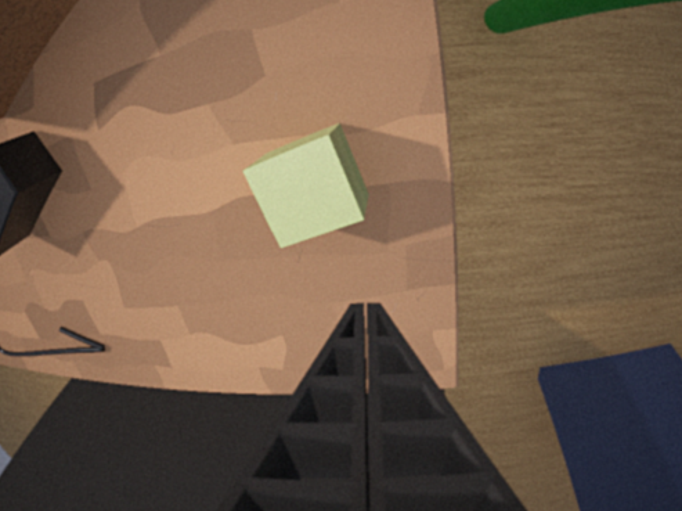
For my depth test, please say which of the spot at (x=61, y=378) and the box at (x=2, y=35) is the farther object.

The spot at (x=61, y=378)

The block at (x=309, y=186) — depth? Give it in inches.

Around 6.3 in

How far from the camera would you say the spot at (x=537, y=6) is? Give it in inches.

Around 20.3 in

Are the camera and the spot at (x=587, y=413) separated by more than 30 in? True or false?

True

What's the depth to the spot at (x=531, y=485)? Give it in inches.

Around 71.0 in

